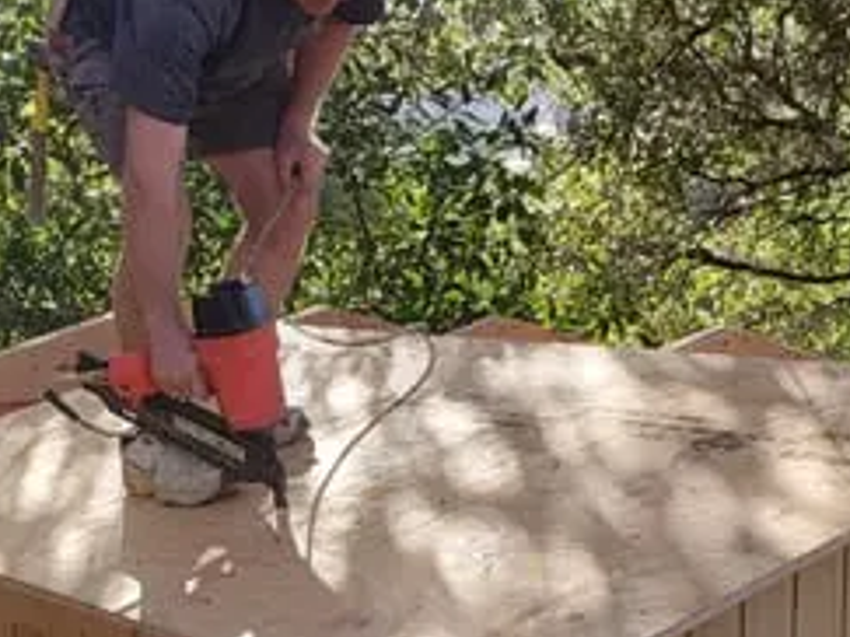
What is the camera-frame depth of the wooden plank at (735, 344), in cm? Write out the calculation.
Opposite edges: (666, 343), (804, 354)
Real size across the view: about 32.4 cm
Size in the image = sqrt((804 - 666)^2 + (354 - 343)^2) = 138 px
Focal length: about 1940 px
Distance = focal length * real size / size in the image = 1940 * 32.4 / 138 = 455.5 cm
